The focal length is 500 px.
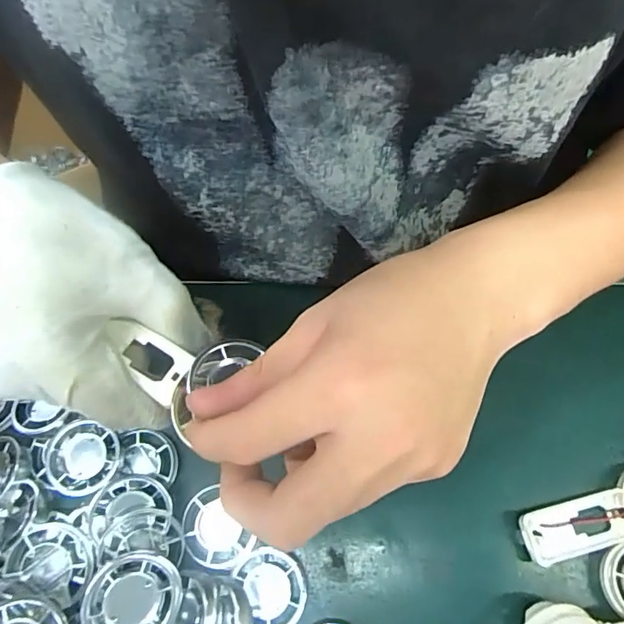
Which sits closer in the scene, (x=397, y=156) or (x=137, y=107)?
(x=137, y=107)

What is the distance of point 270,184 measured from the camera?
0.260 meters

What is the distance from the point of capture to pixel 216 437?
0.175 metres

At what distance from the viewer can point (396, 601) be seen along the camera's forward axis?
0.250 meters

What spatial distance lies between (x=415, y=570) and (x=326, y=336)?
16.1 cm

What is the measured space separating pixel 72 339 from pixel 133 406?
36mm

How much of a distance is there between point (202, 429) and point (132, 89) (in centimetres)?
13.9

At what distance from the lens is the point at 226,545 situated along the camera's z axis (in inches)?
9.98

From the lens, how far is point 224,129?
22.8cm

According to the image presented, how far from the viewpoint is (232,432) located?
172 mm

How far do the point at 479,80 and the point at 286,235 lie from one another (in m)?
0.125

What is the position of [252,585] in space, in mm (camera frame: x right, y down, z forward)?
(-29, 135, 246)

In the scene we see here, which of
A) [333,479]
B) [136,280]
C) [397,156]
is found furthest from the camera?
[397,156]

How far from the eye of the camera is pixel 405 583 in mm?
254

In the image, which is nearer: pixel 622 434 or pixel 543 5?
pixel 543 5

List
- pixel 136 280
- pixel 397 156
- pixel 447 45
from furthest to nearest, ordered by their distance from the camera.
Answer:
1. pixel 397 156
2. pixel 136 280
3. pixel 447 45

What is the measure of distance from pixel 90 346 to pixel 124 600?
0.393 ft

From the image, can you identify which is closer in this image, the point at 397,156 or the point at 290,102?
the point at 290,102

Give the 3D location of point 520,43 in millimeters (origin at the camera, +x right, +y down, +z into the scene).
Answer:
(76, -97, 181)

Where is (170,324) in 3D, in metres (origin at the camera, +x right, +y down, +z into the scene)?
(-0.061, 0.005, 0.215)

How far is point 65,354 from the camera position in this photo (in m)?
0.178

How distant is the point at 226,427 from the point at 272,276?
146mm

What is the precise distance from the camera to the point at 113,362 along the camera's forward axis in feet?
0.634
